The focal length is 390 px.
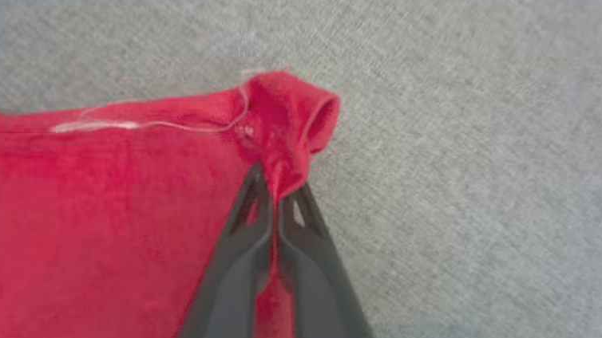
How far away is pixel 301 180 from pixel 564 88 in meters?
0.118

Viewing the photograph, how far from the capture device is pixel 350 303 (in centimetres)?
6.7

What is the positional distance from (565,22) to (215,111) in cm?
13.7

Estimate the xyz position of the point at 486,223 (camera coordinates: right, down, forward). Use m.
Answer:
(0.062, 0.018, 0.141)

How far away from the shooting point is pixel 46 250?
0.365 feet

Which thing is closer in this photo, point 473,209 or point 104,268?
point 104,268

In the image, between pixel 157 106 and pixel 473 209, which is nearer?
pixel 157 106

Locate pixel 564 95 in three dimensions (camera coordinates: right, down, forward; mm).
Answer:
(96, -27, 151)

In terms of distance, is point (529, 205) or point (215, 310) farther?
point (529, 205)

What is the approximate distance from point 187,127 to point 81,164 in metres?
0.035

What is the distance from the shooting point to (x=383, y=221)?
13.5 centimetres

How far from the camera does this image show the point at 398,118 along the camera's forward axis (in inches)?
5.41

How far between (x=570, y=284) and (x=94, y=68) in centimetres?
17.7

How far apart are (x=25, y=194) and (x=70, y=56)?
1.82 inches

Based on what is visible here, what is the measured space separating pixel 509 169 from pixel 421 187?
33mm

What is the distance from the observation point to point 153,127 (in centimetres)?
11.8

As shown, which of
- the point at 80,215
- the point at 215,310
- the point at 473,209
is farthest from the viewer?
the point at 473,209

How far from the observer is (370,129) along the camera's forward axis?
0.444 feet

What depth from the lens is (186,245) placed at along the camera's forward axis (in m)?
0.117

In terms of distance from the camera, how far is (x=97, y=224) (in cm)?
11.5

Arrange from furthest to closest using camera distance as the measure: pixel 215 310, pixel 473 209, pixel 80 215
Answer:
1. pixel 473 209
2. pixel 80 215
3. pixel 215 310

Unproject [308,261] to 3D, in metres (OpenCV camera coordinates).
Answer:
(0.001, 0.017, 0.073)

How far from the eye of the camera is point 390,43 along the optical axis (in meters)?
0.138
